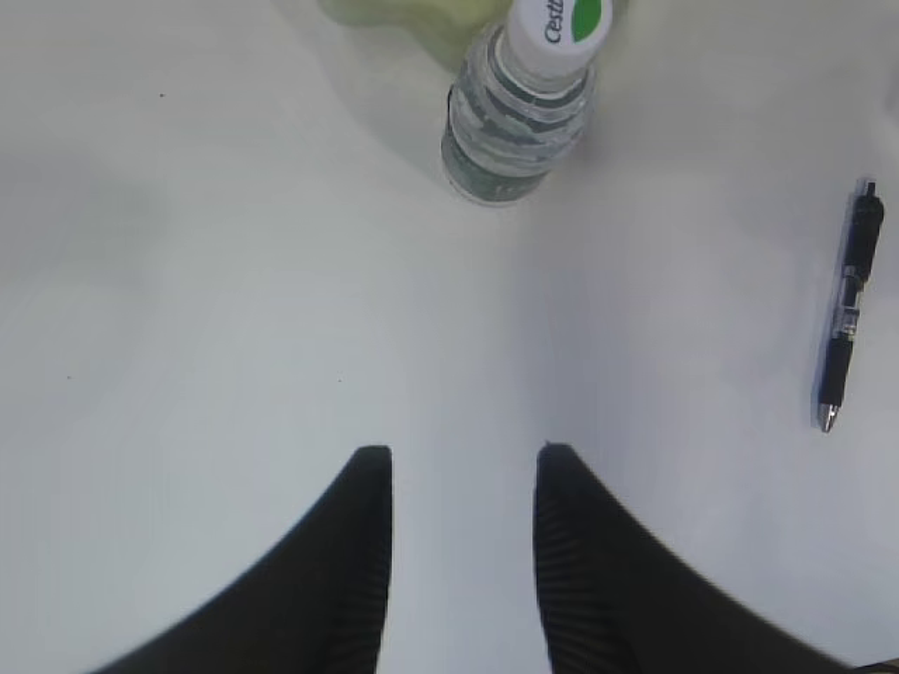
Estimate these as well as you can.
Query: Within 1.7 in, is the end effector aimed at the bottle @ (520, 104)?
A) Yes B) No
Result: B
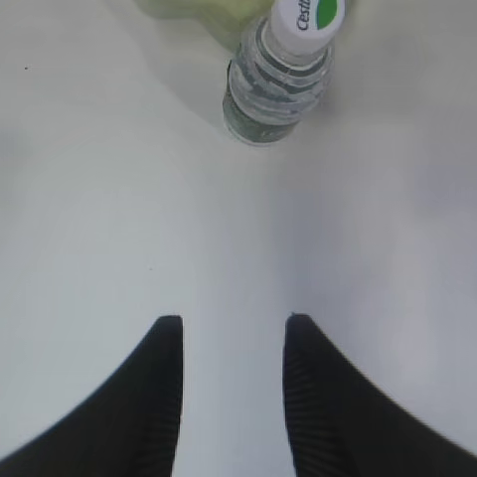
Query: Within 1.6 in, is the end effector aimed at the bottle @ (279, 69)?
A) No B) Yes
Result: A
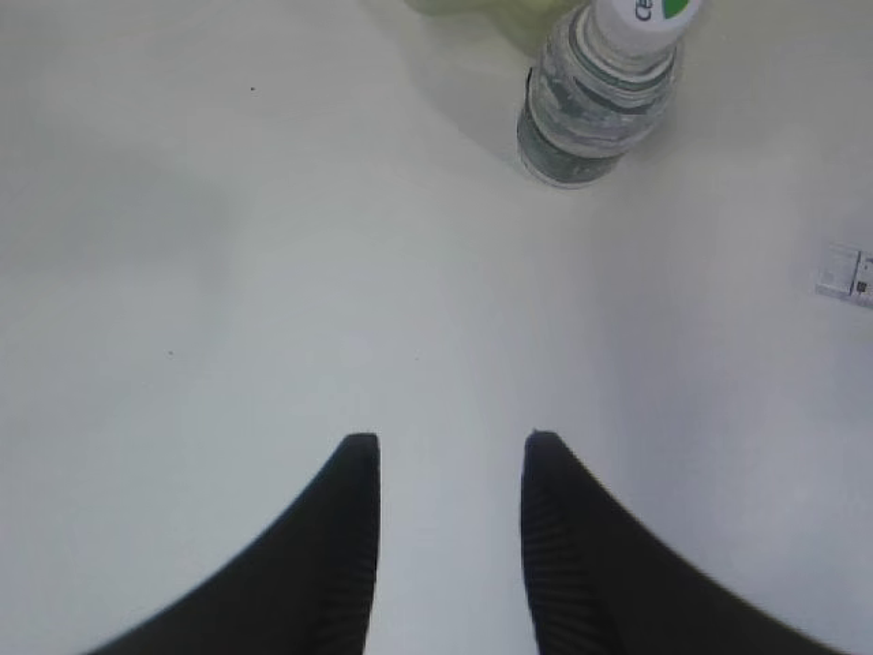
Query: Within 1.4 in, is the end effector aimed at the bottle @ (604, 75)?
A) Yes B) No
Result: B
